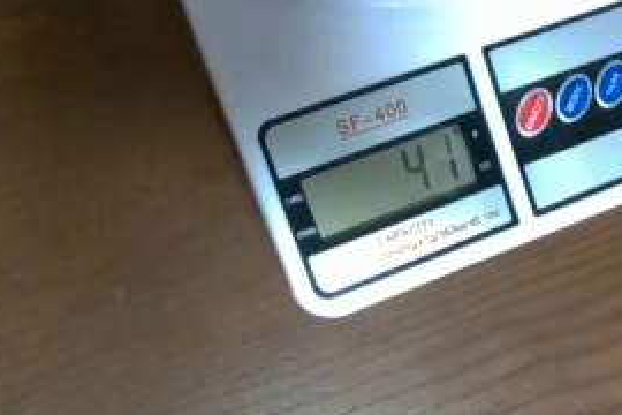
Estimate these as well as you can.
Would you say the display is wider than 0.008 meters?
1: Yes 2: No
1
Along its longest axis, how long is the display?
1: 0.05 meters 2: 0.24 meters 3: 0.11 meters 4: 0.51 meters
1
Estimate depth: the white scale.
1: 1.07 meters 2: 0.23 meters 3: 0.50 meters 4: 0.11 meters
2
